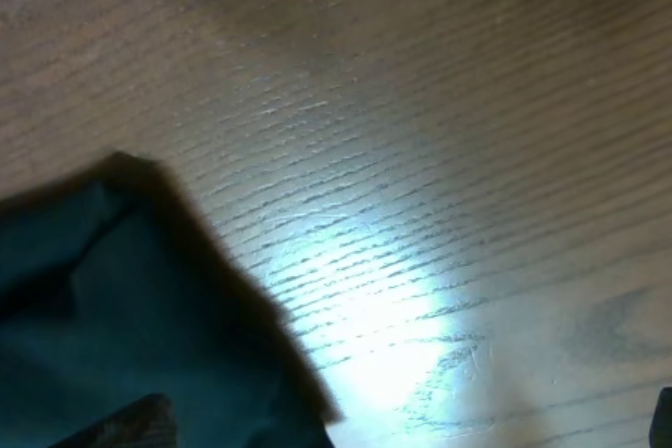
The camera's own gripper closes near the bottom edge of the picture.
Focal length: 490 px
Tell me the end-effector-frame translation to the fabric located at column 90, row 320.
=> 13.3 cm left, 3.7 cm down and 9.7 cm forward.
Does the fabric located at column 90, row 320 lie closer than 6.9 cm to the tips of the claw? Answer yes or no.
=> No.
